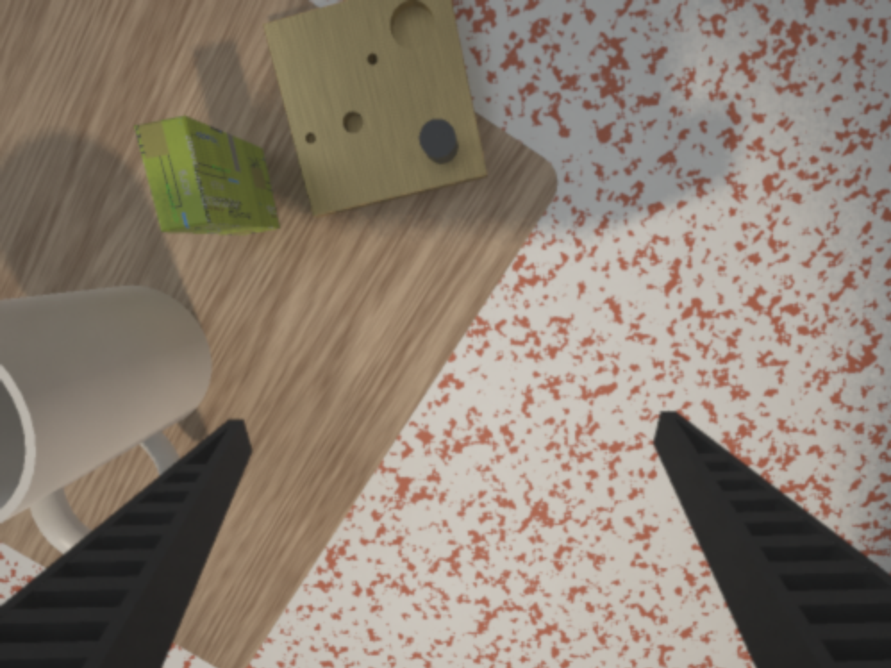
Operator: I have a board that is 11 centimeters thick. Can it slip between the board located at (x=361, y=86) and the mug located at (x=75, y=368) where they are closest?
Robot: no
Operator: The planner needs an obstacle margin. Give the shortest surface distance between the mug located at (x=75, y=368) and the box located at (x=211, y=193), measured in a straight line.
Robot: 4 centimeters
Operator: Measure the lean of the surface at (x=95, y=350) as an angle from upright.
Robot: 0 deg
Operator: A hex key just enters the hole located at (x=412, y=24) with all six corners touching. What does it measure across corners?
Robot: 2 centimeters
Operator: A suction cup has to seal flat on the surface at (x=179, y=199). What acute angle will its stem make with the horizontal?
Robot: 90 deg
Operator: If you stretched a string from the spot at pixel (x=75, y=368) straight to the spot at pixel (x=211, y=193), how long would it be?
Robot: 7 centimeters
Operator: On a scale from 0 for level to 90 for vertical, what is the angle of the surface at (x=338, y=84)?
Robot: 0 deg
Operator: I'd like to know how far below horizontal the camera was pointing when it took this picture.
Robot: 79 deg
